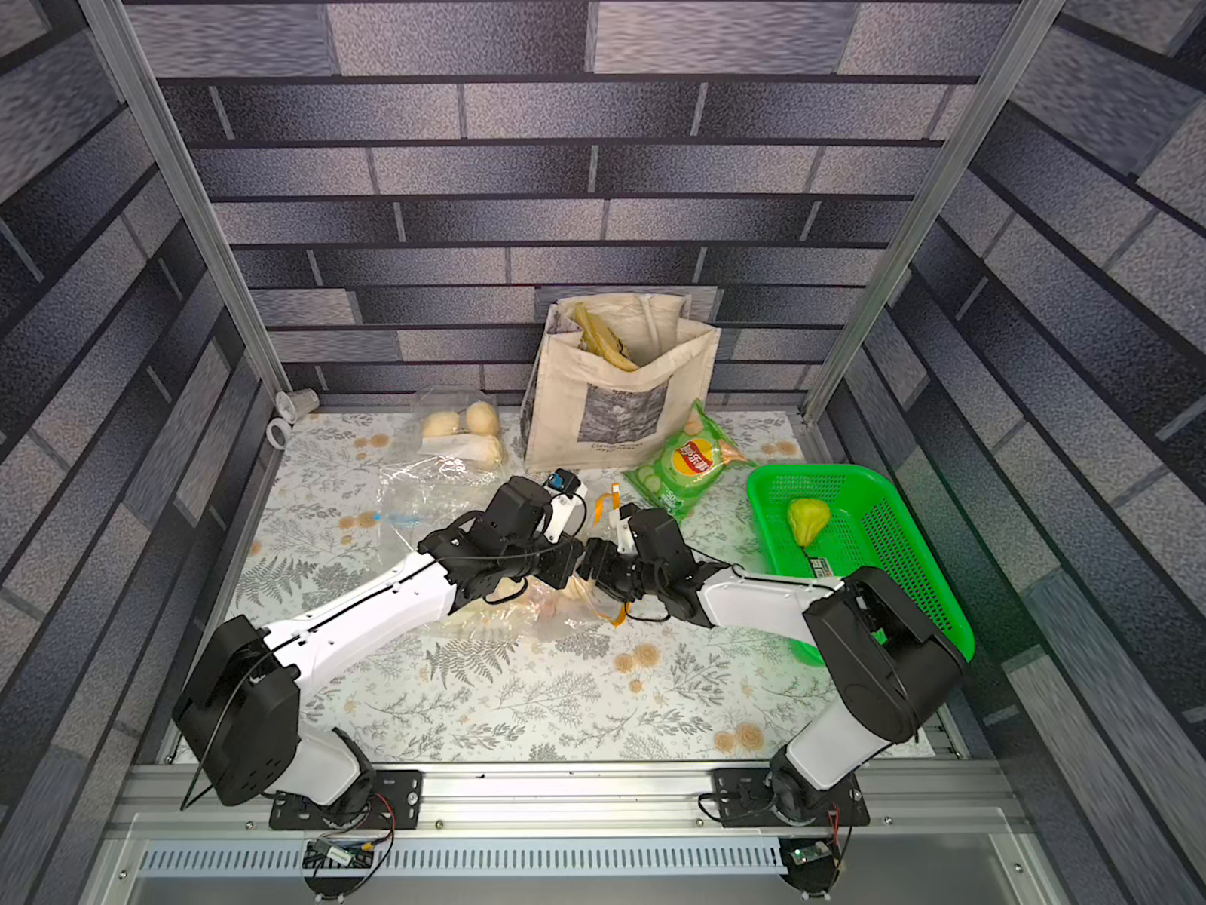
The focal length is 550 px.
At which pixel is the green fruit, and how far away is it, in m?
(806, 516), 0.988 m
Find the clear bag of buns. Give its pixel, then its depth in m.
(462, 427), 1.139 m
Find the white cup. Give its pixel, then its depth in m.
(291, 404), 1.169 m
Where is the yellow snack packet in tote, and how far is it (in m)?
(598, 338), 0.974 m
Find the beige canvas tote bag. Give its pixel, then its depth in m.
(612, 378), 0.902 m
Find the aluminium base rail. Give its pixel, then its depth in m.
(932, 835), 0.770 m
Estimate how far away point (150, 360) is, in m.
0.810
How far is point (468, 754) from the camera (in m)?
0.796
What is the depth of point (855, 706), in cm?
49.6
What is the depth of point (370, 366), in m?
1.190
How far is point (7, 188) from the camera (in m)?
0.578
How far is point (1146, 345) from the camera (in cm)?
58.9
